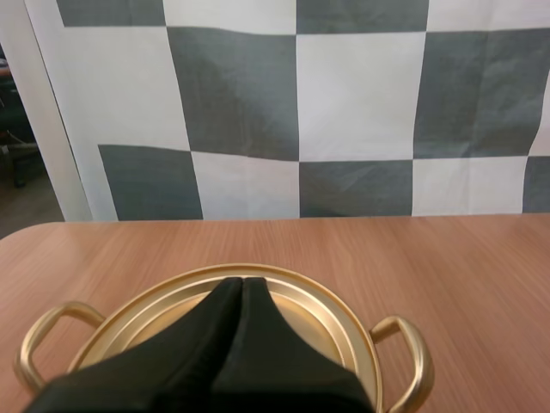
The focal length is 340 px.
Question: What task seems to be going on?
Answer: The gripper seems to be positioned over the gold cookware, perhaps to handle it, though the exact task isn't clear.

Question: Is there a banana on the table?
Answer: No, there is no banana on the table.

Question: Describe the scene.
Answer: A round, gold-coloured metal piece of cookware with two looped side handles sits on a wood-grain table. A dark gripper reaches in over it from the bottom of the view. Behind the table hangs a grey and white checkered sheet.

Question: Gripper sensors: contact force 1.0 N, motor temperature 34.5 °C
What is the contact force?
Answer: 1.0 N

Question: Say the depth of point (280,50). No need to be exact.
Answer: 41 centimetres.

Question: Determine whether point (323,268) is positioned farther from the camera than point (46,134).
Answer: Nope.

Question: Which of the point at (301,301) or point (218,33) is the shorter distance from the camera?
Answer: The point at (301,301).

